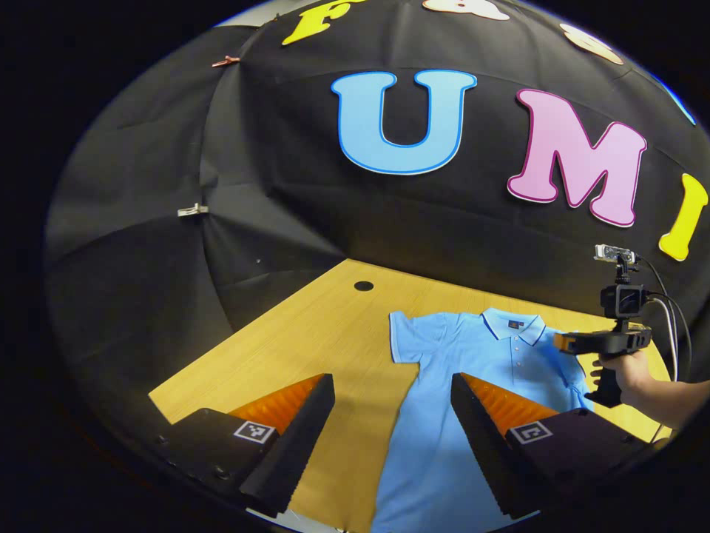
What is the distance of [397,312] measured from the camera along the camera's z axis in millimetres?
524

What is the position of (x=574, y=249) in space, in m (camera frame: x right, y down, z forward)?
(0.498, -0.052, 0.378)

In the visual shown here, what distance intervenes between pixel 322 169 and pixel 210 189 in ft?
1.179

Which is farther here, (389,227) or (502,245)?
(389,227)

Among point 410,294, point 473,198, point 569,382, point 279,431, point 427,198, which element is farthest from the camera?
point 410,294

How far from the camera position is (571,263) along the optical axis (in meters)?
0.399

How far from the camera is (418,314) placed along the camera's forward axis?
1.699 ft

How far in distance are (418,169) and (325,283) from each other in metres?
0.404

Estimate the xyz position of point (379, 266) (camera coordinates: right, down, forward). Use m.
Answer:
(0.073, 0.001, 0.739)

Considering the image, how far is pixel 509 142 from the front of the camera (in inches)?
13.32

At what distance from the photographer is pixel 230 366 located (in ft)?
1.187

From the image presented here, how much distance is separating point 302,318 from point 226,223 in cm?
41.8

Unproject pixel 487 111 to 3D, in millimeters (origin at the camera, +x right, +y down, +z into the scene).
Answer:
(240, -359, 323)

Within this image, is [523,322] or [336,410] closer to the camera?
[336,410]

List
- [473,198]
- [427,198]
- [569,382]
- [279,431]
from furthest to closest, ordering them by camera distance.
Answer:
[427,198], [473,198], [569,382], [279,431]

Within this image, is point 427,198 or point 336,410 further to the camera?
point 427,198

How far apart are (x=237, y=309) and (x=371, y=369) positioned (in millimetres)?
560

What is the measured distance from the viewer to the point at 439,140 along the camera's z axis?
1.322 ft

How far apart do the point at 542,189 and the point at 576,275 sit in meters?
0.276

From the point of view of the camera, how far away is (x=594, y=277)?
37.6 cm

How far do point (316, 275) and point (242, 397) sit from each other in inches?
21.27

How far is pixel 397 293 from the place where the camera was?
600mm

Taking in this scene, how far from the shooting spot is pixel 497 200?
42.3 cm
